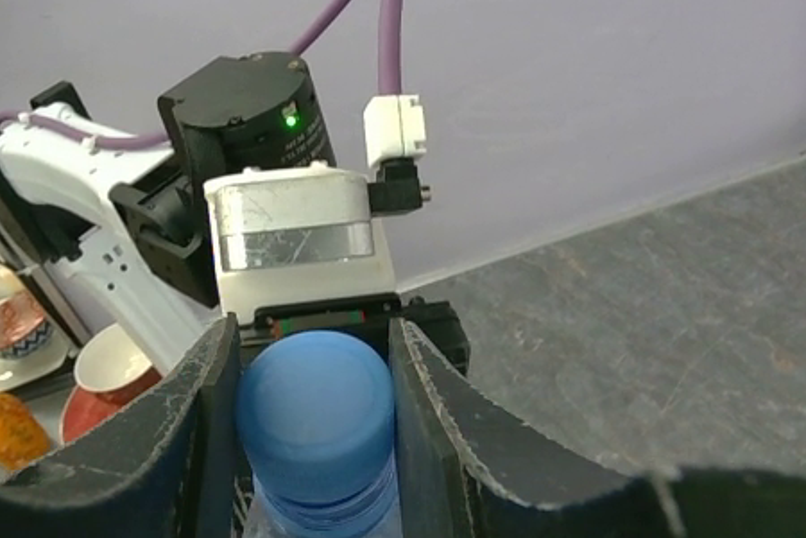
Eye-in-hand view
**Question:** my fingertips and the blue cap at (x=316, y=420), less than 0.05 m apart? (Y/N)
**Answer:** Y

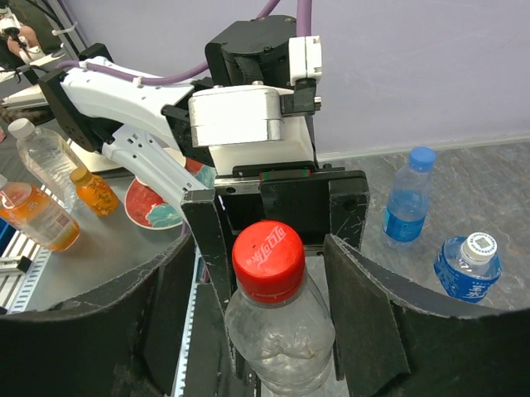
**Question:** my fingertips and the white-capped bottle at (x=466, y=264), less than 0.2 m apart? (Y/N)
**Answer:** N

